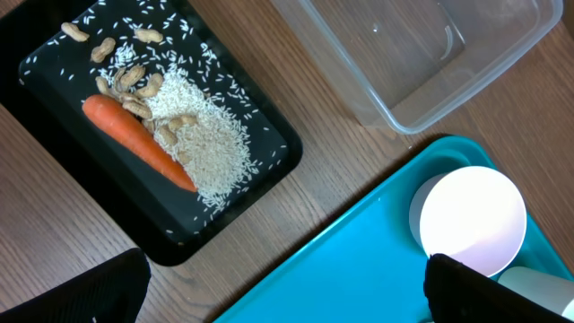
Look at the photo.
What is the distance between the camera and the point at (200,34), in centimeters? approximately 30.5 cm
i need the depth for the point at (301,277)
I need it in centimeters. approximately 33.1 cm
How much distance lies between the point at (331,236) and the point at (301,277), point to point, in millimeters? approximately 58 mm
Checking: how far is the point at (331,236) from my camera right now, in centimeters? approximately 33.2 cm
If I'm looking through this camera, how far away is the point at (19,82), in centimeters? approximately 29.1 cm
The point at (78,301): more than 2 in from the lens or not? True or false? true
